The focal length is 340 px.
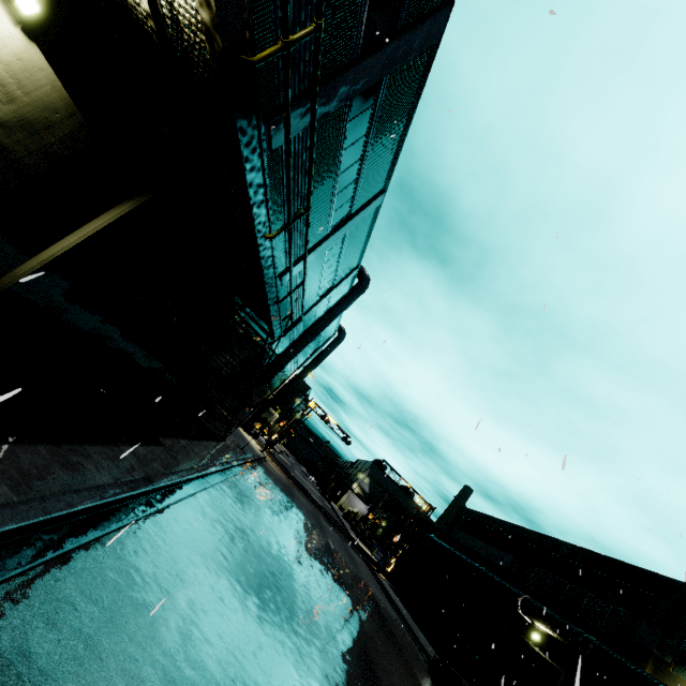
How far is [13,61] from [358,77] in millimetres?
7930

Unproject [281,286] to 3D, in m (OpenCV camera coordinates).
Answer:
(-3.09, -2.82, 17.22)

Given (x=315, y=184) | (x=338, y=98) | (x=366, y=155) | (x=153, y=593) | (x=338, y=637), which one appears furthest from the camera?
(x=366, y=155)

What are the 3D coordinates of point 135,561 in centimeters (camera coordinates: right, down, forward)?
(-331, 348, 547)

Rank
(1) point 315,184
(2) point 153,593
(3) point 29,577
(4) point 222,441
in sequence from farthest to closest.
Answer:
(4) point 222,441
(1) point 315,184
(2) point 153,593
(3) point 29,577

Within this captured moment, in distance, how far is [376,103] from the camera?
11719mm

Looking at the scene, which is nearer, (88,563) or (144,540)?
(88,563)

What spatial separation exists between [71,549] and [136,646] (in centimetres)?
148

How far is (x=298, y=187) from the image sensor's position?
11.7m

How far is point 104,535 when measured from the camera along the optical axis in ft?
17.4

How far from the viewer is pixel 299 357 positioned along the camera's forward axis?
3534 cm

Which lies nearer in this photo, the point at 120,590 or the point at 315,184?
the point at 120,590

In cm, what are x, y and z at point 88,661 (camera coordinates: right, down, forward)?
(-264, 330, 355)

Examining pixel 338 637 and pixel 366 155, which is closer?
pixel 338 637

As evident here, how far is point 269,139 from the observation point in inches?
344

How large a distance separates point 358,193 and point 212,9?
45.7ft

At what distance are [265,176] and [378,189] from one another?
1415cm

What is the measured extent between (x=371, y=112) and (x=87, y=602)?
1433 cm

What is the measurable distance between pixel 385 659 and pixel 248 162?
16584mm

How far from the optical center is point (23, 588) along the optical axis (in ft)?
11.8

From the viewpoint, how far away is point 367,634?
13523mm

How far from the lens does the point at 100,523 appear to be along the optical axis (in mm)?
5359

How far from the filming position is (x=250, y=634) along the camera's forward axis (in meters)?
6.52
